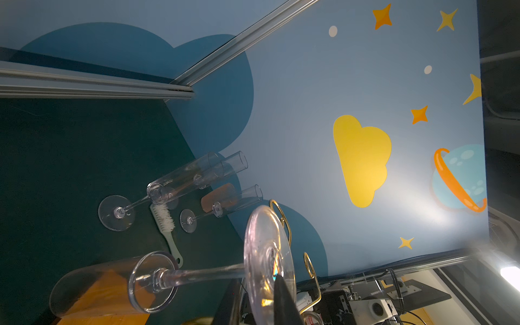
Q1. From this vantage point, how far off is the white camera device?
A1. 15.1 inches

